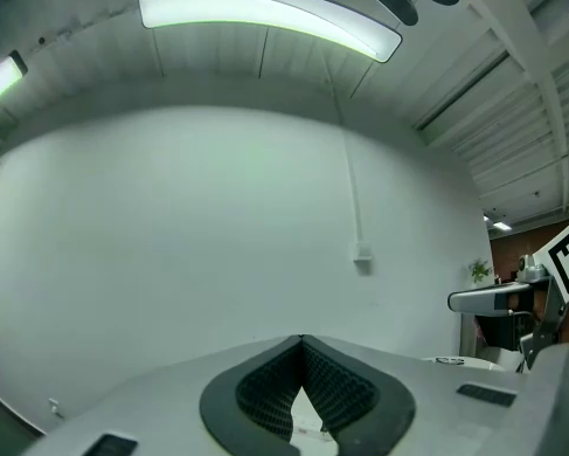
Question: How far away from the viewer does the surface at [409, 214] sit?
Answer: 98.7 centimetres

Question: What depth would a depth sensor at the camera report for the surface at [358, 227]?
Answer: 87.0 centimetres

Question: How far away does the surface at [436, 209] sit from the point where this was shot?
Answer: 107.9 centimetres

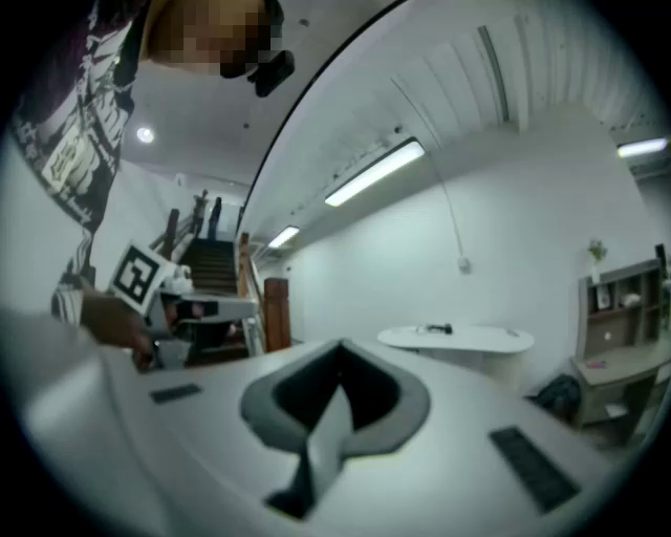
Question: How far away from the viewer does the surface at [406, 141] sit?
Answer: 99.8 centimetres

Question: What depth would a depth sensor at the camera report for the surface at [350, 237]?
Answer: 238.4 centimetres

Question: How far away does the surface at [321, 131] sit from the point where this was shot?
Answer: 105.0 centimetres

